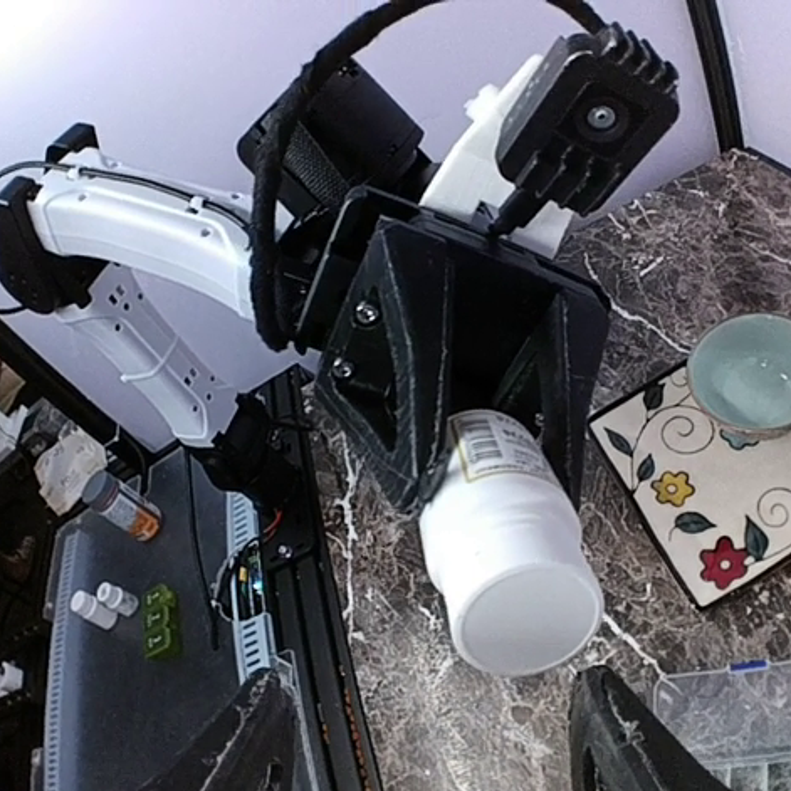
<question>How wide is the white bottle at [499, 528], for grasping purposes (centimetres)?</question>
<answer>Roughly 3.2 cm.</answer>
<question>Depth estimate for the white bottle at [499, 528], please. I need it in centimetres.</question>
<answer>10.3 cm, roughly.</answer>
